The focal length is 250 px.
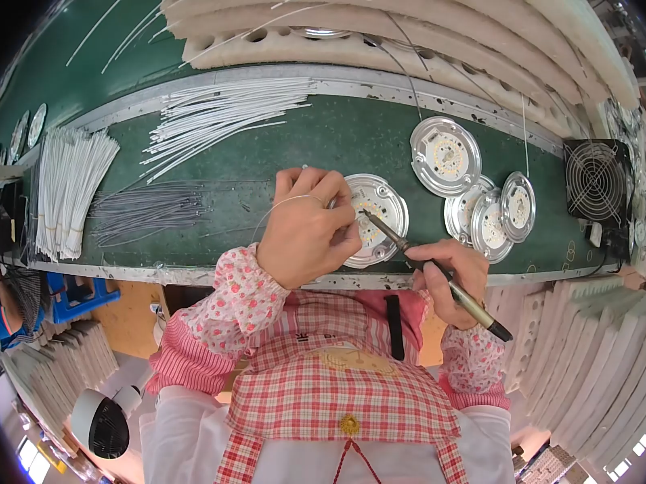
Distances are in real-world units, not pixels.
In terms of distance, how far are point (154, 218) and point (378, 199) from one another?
0.28 m

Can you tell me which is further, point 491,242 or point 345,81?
point 491,242

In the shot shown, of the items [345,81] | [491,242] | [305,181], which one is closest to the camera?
[305,181]

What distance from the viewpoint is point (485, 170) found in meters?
0.28

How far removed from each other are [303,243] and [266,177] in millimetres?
106

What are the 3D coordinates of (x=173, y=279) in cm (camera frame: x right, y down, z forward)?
(-19.5, 4.6, 27.8)

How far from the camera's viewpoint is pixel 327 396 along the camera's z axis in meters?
0.18

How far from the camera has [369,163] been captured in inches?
10.84

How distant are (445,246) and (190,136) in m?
0.31

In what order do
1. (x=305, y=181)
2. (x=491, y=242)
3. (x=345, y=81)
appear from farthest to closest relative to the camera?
1. (x=491, y=242)
2. (x=345, y=81)
3. (x=305, y=181)

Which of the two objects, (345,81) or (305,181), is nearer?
(305,181)

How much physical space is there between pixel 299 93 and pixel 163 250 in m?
0.26

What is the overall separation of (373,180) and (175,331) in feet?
0.97

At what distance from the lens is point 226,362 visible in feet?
0.77

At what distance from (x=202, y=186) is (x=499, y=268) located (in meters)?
0.42

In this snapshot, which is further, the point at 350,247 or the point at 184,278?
the point at 184,278

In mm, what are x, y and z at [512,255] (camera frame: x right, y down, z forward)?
(296, 18, 306)

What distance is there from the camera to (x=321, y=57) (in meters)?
0.24

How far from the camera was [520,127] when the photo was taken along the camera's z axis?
0.27 metres

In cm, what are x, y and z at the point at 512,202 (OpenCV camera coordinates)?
(27.2, -6.2, 28.0)

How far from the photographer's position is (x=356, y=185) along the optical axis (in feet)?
0.90

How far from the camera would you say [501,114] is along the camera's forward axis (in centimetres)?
26.6

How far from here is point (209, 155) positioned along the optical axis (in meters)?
0.26
